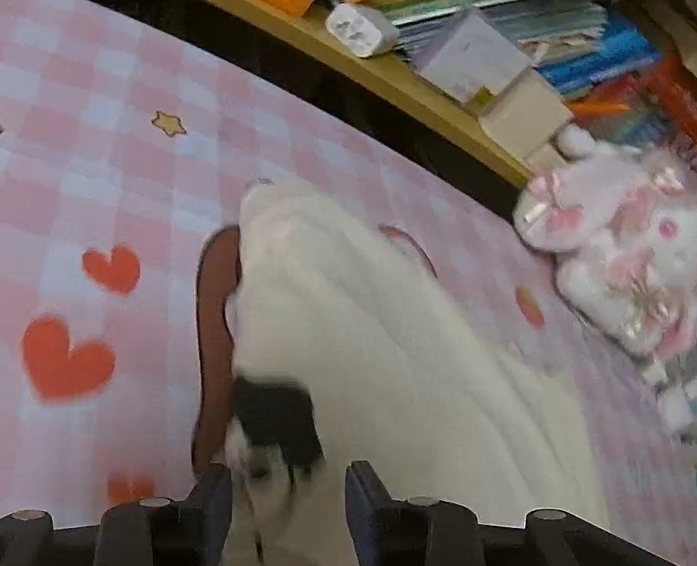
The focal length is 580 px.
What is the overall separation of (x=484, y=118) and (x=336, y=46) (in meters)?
0.17

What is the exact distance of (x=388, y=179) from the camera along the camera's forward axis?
412mm

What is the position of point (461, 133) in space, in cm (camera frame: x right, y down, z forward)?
(9.7, -12.7, 47.5)

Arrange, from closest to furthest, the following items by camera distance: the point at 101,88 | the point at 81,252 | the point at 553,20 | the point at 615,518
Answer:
the point at 81,252 → the point at 101,88 → the point at 615,518 → the point at 553,20

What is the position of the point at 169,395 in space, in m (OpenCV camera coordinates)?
(-0.064, 0.040, 0.199)

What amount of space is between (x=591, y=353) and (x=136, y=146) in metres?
0.41

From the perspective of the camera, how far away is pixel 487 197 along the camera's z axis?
0.55 metres

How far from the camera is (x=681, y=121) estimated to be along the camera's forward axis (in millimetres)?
567

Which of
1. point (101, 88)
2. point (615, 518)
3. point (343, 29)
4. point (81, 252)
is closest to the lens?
point (81, 252)

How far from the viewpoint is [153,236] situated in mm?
238

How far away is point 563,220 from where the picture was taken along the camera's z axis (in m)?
0.48

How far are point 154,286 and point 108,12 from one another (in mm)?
214

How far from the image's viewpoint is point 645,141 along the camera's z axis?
1.874 ft

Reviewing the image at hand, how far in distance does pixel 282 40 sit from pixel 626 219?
323mm

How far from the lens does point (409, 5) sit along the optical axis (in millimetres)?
449

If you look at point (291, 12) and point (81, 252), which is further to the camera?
point (291, 12)

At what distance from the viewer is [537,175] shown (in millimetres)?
504

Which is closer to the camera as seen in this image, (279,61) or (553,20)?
(279,61)

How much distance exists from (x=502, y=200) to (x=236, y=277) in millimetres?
377

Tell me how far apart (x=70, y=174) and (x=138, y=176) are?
0.114 ft

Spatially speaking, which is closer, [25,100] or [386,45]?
[25,100]

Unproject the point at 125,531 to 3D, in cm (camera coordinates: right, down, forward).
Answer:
(-3.5, 3.9, 8.0)

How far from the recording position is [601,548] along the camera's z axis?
7.8 centimetres
